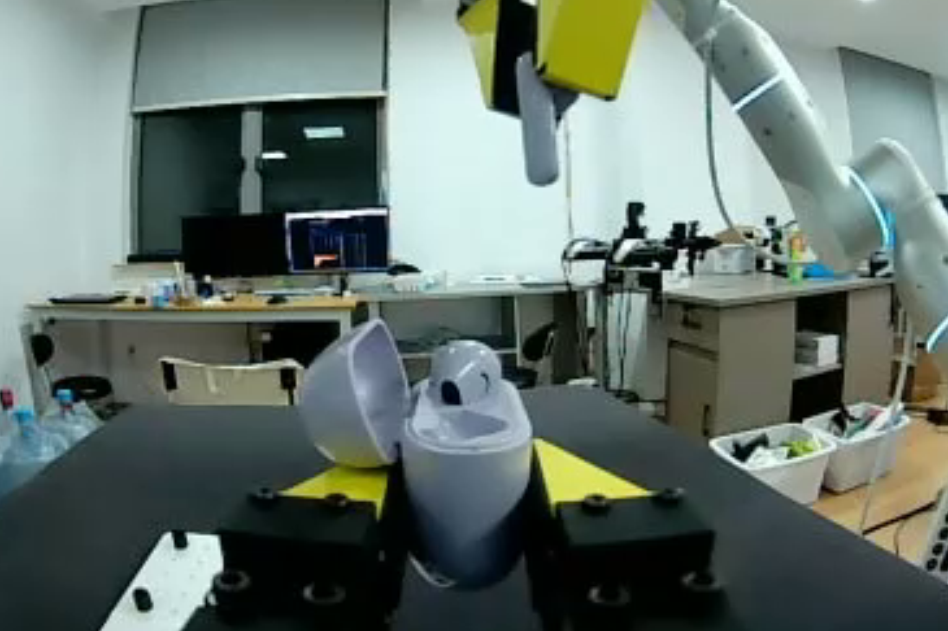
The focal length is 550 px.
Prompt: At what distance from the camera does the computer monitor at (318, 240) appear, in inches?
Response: 105.9 in

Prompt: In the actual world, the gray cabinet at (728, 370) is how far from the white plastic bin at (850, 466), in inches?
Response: 22.0 in

